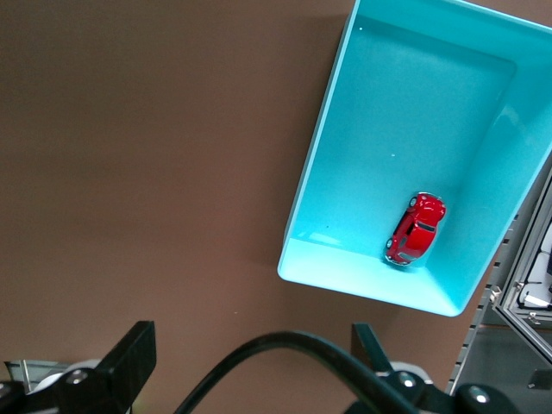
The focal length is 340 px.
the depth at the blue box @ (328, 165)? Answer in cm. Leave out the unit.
42.9
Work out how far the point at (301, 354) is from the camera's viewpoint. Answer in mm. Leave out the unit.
526
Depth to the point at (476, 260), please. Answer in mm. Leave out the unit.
390
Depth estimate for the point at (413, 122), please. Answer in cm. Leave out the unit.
40.9
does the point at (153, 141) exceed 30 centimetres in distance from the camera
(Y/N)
Y
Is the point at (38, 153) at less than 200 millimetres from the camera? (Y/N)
N
